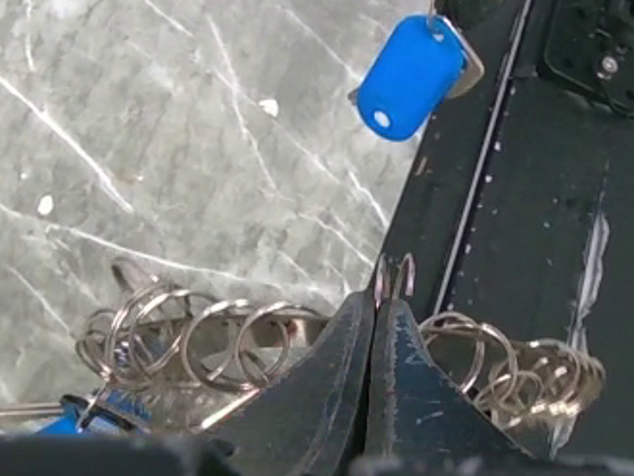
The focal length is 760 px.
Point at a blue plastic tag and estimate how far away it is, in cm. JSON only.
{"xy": [419, 64], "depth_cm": 20.3}
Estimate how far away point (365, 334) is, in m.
0.121
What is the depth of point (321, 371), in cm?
10.3
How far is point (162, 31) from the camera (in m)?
0.348
